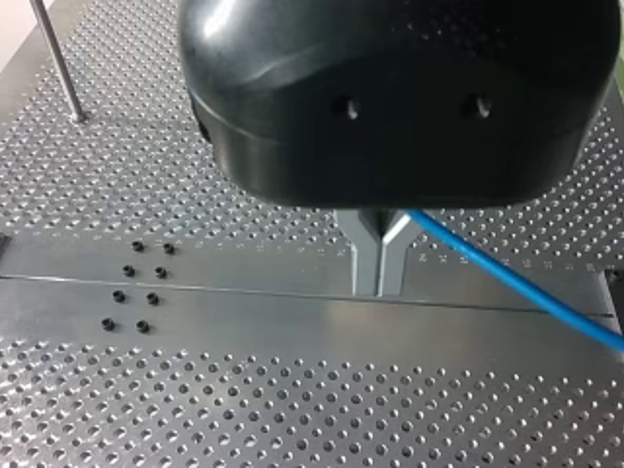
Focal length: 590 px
The surface at (x=75, y=182) from the surface at (x=418, y=322), distance (mm)? Reply in plain English. Straight-line distance, the surface at (x=75, y=182) to the surface at (x=418, y=322): 392 millimetres.
What's the z-distance of the surface at (x=75, y=182) from the camera (mm)? Answer in a sentence. In this image, the depth of the surface at (x=75, y=182) is roughly 646 millimetres.
Say whether the surface at (x=443, y=270) sits closer to the lens than the surface at (x=162, y=39) does. True or false? true
Please report the distance between the lens and the surface at (x=418, y=322). In mm, please. Answer in a sentence. In this image, the depth of the surface at (x=418, y=322) is roughly 521 millimetres.
what's the real distance the surface at (x=10, y=153) to the surface at (x=213, y=225)
In mm, please. Answer in a sentence. The real-world distance between the surface at (x=10, y=153) and the surface at (x=213, y=225) is approximately 260 millimetres.
Estimate depth: the surface at (x=10, y=153). In mm, please. Answer in a sentence. From the lens, the surface at (x=10, y=153) is about 678 millimetres away.
Distance, the surface at (x=162, y=39) to the surface at (x=443, y=270) (mm)? Answer in a sentence. In the real scene, the surface at (x=162, y=39) and the surface at (x=443, y=270) are separated by 526 millimetres, point to point.
The surface at (x=51, y=205) — depth (mm)? Answer in a sentence. The distance from the camera to the surface at (x=51, y=205) is 623 millimetres.
